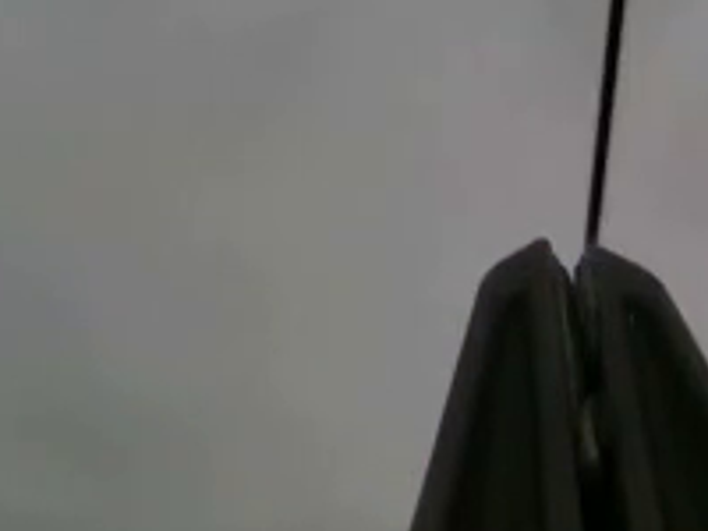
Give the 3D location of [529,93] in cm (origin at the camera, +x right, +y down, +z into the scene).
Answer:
(4.8, -4.7, 31.3)

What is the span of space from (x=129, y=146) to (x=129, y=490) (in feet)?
0.816

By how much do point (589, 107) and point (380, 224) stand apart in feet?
0.266

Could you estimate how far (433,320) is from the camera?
0.402 m

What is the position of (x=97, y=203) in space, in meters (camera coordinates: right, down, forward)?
(-0.082, -0.020, 0.385)

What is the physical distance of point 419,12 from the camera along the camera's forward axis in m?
0.298

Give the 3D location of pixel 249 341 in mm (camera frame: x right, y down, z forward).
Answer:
(-38, 28, 434)

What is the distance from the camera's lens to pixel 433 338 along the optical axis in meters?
0.410

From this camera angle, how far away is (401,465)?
0.489 metres

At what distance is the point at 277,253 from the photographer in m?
0.387

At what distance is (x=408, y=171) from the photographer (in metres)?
0.344

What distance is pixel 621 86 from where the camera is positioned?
311mm

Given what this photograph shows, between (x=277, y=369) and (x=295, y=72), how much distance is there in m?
0.156

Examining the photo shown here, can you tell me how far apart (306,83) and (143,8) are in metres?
0.046

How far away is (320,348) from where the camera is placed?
0.430 metres

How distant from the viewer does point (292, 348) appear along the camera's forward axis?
17.05 inches

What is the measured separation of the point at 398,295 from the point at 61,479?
24.5 cm
